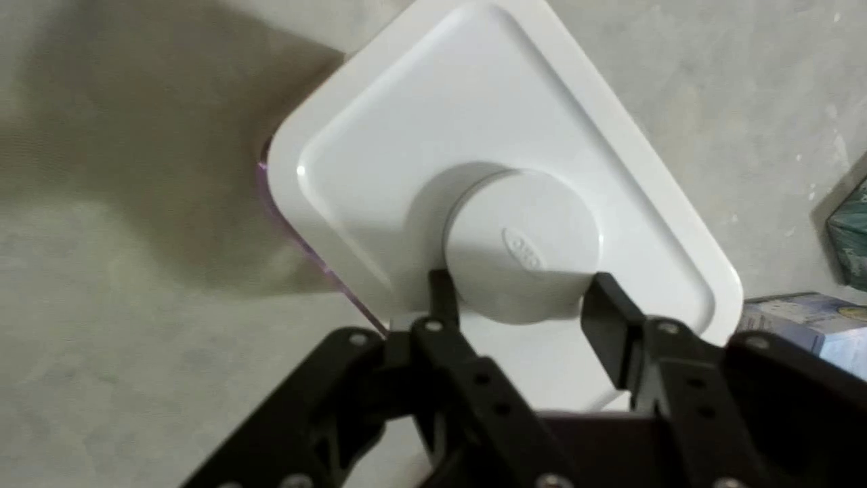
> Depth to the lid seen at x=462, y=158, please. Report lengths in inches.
6.3 in
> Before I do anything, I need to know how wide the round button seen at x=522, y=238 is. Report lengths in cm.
4.9 cm
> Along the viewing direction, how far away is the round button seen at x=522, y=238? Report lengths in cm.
15.6 cm
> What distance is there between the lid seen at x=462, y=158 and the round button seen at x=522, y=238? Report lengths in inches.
1.3 in
